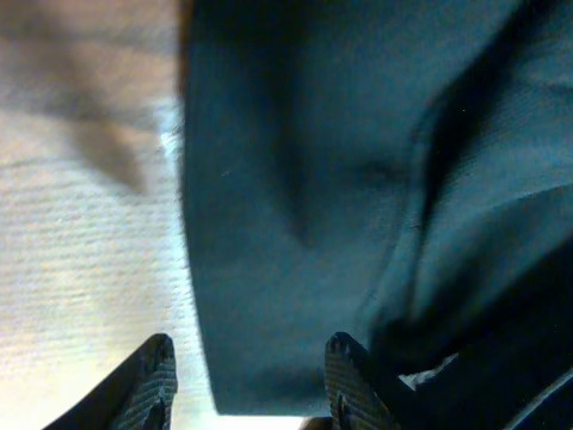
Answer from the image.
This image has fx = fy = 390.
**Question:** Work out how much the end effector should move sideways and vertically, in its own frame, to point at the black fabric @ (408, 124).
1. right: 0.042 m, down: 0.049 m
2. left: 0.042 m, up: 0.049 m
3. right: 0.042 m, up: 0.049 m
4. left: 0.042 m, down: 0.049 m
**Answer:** 3

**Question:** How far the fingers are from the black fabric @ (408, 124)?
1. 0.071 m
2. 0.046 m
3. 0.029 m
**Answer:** 1

